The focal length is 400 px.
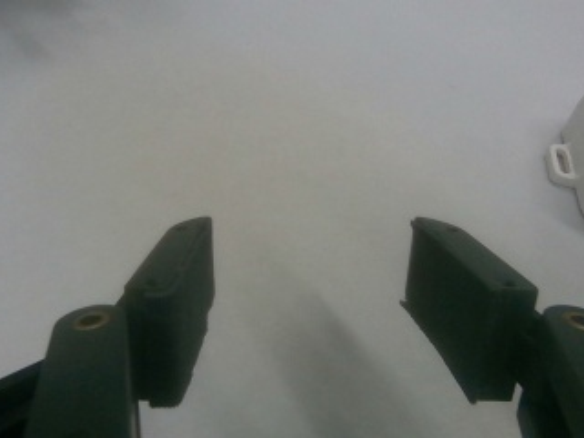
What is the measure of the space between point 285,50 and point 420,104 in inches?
3.39

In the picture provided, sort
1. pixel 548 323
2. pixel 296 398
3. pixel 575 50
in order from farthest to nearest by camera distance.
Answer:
pixel 575 50 > pixel 296 398 > pixel 548 323

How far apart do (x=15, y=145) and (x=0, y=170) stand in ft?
0.055

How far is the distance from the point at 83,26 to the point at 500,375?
0.945ft

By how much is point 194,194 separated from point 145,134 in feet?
0.155

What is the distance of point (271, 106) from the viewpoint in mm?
204

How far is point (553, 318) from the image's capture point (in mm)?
66

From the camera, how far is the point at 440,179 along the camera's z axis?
17.7 cm

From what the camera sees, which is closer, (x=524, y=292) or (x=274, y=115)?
(x=524, y=292)

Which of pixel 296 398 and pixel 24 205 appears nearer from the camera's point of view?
pixel 296 398

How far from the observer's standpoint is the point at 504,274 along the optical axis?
0.238 feet

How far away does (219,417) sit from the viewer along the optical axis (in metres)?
0.117

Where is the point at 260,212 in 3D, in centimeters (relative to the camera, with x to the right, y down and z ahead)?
(-1.3, -0.3, 16.3)

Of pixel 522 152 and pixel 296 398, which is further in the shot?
pixel 522 152

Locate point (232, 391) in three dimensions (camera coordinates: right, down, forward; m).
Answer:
(-0.018, 0.053, 0.121)

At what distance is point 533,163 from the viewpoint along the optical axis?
18.5 centimetres

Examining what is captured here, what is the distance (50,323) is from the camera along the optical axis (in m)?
0.131

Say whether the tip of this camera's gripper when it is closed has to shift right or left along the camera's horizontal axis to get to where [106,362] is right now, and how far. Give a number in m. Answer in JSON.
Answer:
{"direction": "left", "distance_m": 0.030}

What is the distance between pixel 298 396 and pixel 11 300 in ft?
0.346

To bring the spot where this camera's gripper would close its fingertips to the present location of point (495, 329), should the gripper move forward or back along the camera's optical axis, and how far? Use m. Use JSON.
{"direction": "back", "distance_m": 0.043}

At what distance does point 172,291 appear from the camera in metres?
0.066

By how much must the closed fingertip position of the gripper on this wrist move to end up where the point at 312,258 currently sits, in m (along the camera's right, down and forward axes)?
(0.003, 0.008, 0.038)

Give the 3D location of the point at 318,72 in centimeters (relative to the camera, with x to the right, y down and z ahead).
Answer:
(1.5, -8.2, 22.3)

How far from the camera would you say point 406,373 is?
0.415ft

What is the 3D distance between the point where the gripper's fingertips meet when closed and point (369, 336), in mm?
44

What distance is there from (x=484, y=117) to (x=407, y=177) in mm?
63

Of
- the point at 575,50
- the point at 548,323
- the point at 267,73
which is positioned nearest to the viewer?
the point at 548,323
